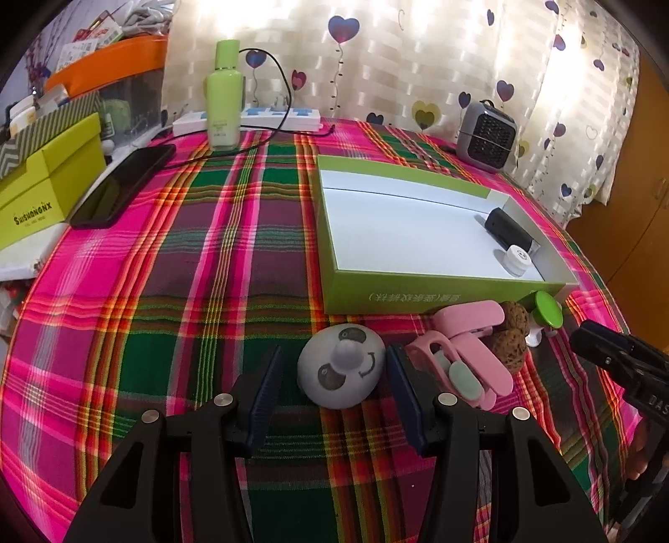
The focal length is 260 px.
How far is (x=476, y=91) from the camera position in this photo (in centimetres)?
42.8

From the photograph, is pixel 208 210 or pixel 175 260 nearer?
pixel 175 260

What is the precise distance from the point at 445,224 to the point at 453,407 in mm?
201

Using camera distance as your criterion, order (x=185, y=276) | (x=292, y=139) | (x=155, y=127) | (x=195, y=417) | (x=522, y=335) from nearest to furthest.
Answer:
(x=195, y=417)
(x=522, y=335)
(x=185, y=276)
(x=292, y=139)
(x=155, y=127)

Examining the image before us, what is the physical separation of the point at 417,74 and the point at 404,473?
2.173ft

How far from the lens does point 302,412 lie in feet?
0.357

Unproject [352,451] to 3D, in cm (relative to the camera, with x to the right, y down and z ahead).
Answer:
(0.8, 7.6, 9.9)

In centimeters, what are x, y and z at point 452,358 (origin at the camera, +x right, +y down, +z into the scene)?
(6.0, 3.8, 11.8)

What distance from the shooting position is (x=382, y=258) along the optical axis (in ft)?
0.597

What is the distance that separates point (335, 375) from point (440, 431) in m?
0.049

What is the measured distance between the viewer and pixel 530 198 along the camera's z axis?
38.7 centimetres

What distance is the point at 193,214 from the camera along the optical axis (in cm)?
18.9

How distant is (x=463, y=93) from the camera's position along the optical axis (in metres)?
0.427

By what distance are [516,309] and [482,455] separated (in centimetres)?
9.8

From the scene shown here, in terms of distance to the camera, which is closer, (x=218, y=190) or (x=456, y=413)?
(x=456, y=413)

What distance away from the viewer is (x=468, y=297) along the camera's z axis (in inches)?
5.63

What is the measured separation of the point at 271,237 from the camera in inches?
7.14

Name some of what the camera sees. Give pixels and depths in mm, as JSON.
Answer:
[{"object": "grey panda-face disc", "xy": [341, 365], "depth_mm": 102}, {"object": "green box", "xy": [418, 292], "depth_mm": 134}]
